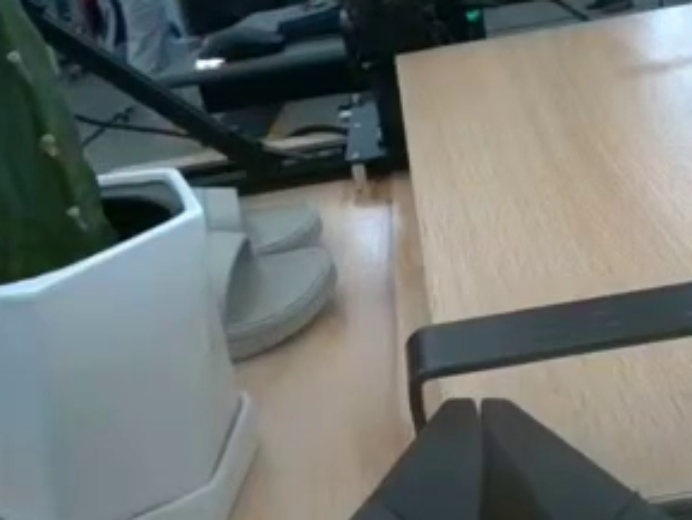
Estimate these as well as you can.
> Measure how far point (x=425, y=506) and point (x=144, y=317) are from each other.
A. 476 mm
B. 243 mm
B
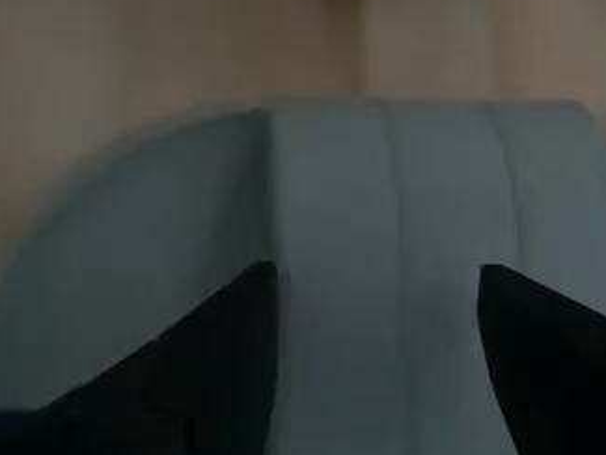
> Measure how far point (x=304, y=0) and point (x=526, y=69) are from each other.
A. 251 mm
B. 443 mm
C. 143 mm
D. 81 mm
D
